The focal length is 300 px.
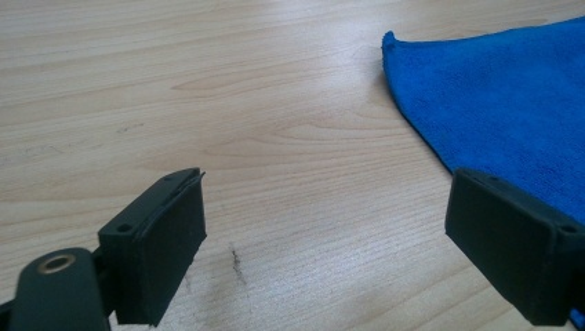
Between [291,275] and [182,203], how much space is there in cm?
6.8

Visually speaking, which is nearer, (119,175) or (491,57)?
(119,175)

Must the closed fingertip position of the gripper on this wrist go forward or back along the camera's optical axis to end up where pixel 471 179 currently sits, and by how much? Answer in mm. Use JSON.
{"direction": "back", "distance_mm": 28}

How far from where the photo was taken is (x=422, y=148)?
0.572ft

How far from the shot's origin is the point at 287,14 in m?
0.245

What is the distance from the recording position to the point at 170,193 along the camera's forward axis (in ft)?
0.258

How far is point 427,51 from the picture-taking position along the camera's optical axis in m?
0.221

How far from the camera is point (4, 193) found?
14.0cm

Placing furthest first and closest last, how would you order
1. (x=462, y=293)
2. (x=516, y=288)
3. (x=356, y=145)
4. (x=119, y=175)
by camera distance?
(x=356, y=145)
(x=119, y=175)
(x=462, y=293)
(x=516, y=288)

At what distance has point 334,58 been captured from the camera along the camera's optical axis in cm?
21.6

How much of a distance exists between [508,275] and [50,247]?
167mm

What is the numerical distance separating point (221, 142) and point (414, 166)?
0.108 metres

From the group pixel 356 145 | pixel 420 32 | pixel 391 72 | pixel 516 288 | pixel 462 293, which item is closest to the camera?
pixel 516 288

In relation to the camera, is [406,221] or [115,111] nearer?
[406,221]

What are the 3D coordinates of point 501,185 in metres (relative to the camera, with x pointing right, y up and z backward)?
(0.056, -0.005, -0.080)

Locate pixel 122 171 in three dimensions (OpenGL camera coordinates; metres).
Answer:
(-0.087, -0.003, -0.152)

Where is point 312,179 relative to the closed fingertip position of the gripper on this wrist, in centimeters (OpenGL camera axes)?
(0.1, 0.0, -4.3)

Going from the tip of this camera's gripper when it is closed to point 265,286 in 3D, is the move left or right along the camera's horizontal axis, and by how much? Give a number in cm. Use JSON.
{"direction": "left", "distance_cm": 2.1}

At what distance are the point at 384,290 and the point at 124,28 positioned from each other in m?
0.244

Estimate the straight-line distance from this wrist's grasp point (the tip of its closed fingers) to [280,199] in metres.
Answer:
0.040

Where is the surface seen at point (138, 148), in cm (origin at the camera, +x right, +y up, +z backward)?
(-8.3, 0.9, -16.0)

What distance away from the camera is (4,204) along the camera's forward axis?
5.42 inches

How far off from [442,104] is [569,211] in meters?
0.088

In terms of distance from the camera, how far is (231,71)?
20.1cm

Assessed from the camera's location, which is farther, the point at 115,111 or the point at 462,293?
the point at 115,111

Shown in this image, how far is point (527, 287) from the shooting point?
0.068 metres

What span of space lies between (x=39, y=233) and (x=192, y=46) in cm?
14.7
